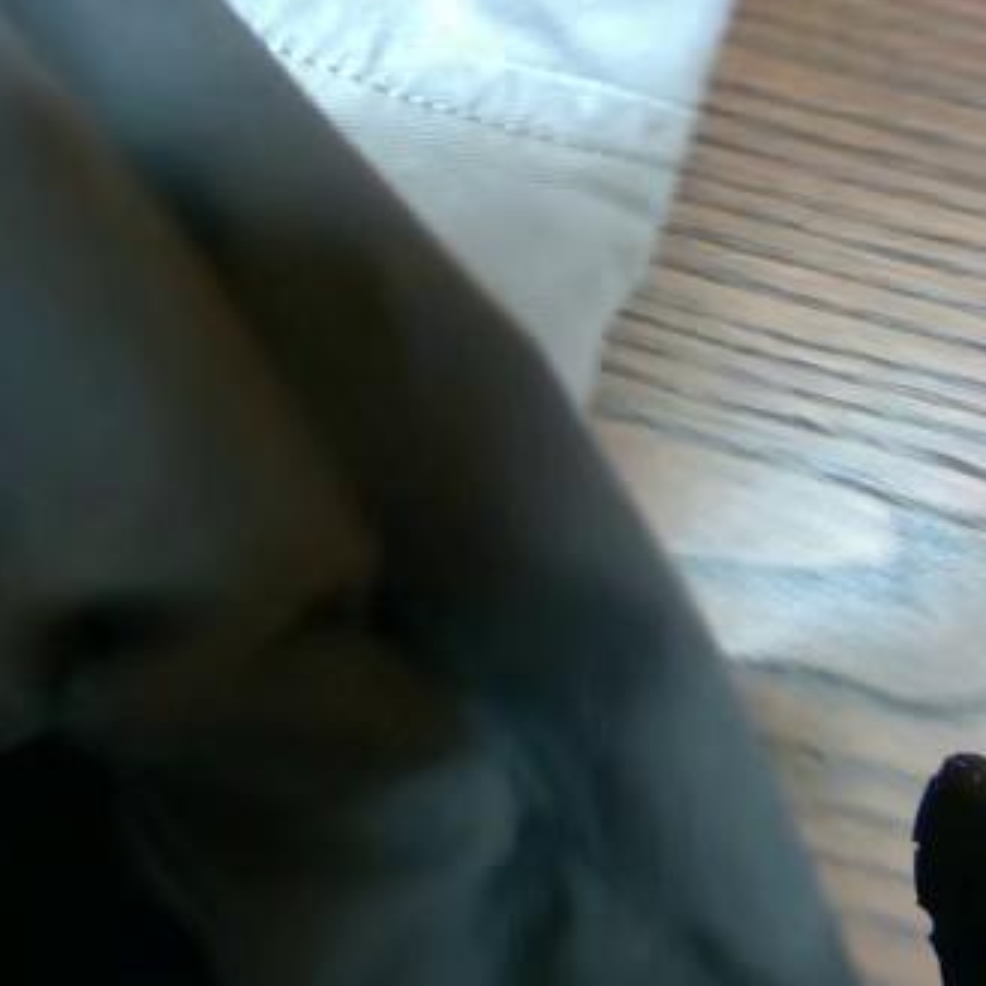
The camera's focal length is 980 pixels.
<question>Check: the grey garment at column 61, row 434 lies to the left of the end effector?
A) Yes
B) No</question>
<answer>A</answer>
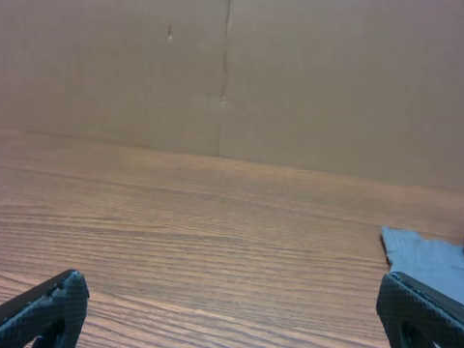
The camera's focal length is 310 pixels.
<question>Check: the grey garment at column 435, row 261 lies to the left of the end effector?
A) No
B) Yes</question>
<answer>A</answer>
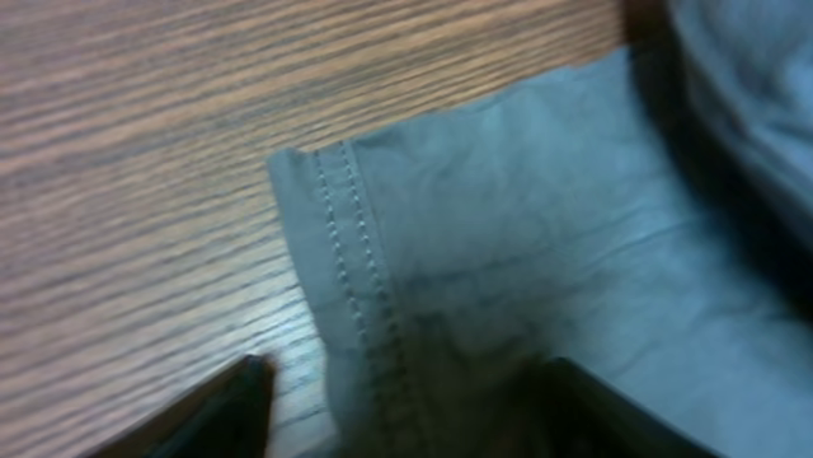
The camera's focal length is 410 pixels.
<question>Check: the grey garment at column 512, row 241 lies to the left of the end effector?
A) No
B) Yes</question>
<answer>A</answer>
